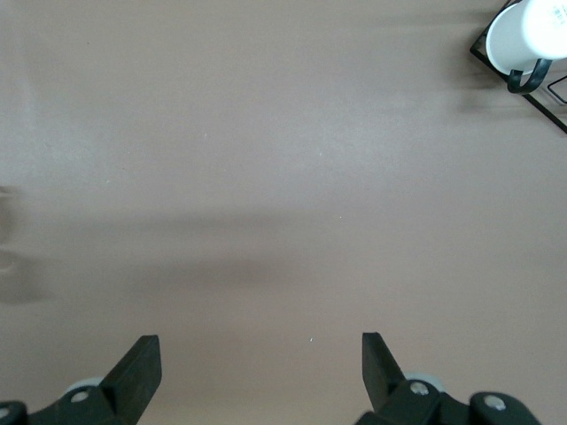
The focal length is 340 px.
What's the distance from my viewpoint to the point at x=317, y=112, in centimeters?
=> 55.8
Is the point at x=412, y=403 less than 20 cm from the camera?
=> yes
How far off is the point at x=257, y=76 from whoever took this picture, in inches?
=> 21.8
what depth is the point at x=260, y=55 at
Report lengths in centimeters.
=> 54.9
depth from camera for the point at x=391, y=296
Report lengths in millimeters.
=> 594
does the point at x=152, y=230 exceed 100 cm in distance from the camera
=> no
